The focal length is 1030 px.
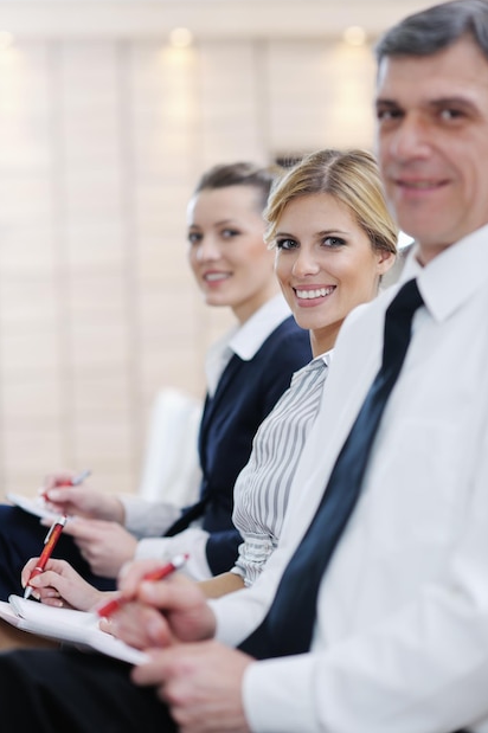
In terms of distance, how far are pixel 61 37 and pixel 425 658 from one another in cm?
513

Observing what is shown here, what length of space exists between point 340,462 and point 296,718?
29 cm

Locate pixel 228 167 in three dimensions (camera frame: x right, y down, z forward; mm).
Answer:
(-39, -487, 2517)

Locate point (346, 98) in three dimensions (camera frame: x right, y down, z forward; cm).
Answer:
(58, -151, 581)

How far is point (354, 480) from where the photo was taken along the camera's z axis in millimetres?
1143

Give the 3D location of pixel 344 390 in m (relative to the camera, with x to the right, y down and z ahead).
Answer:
(0.13, 0.03, 1.31)

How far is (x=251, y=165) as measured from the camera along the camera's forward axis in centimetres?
255

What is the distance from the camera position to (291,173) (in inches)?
69.7

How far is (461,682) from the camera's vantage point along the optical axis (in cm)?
102

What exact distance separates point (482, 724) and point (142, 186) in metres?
4.88

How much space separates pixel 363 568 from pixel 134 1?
4.94 meters

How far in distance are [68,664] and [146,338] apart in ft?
15.3

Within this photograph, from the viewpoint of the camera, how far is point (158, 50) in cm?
566

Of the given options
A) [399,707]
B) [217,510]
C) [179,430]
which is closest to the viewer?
[399,707]

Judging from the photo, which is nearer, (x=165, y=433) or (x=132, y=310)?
(x=165, y=433)

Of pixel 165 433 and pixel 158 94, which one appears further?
pixel 158 94

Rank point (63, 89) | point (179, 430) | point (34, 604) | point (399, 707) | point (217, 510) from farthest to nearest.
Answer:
point (63, 89), point (179, 430), point (217, 510), point (34, 604), point (399, 707)

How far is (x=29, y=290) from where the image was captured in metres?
5.68

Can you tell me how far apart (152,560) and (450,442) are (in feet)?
1.22

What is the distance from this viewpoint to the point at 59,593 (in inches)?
67.0

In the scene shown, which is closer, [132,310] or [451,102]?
[451,102]

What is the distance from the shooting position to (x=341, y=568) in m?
1.13

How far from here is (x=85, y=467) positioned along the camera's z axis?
18.9 feet
